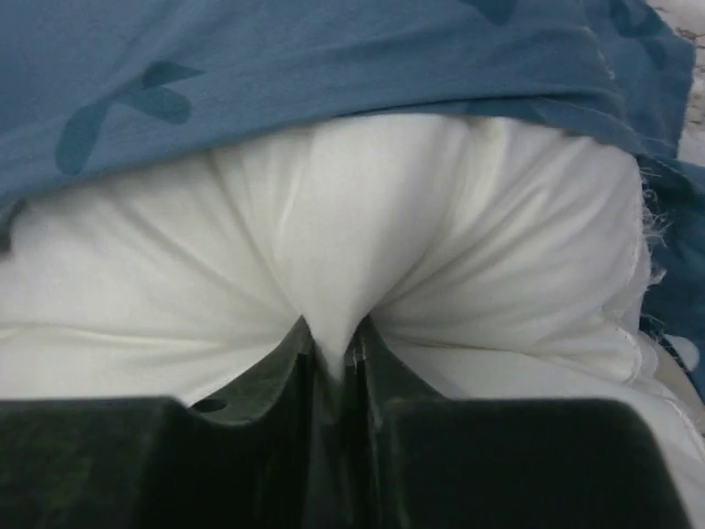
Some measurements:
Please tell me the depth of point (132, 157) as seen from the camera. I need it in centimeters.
about 12.3 cm
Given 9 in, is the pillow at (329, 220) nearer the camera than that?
yes
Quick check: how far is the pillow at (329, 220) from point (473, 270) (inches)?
about 1.8 in
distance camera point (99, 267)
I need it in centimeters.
about 14.3 cm
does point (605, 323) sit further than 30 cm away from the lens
no
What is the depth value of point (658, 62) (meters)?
about 0.242 m
